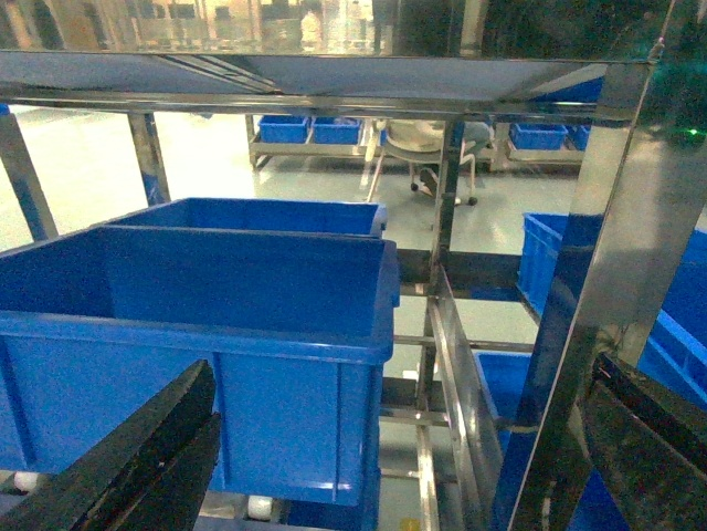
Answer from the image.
Given the gripper's current pointing direction, how far ahead of the fingertips is the large blue box at x=674, y=360?
(A) 21.6 cm (B) 44.8 cm
Answer: (A)
Looking at the gripper, is the large blue box at x=674, y=360 off to its left or its right?
(A) left (B) right
Answer: (B)
